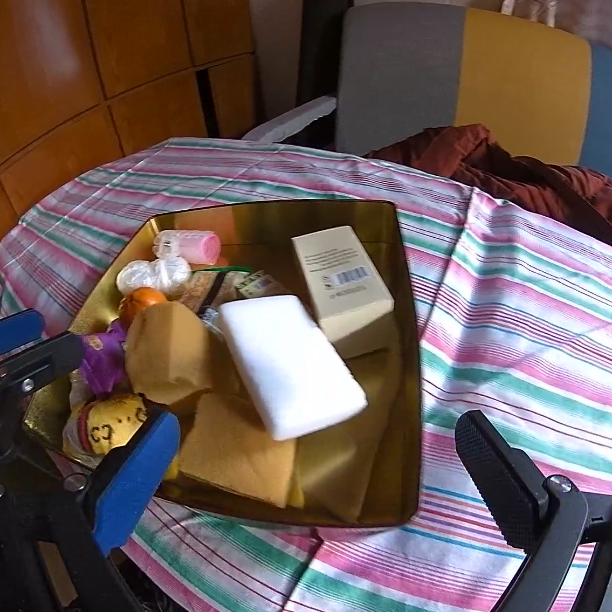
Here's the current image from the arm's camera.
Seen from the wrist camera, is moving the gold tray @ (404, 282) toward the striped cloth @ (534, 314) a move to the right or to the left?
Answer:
right
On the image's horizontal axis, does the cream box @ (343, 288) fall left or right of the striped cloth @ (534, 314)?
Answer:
left
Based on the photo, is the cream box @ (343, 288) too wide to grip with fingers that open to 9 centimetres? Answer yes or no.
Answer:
no
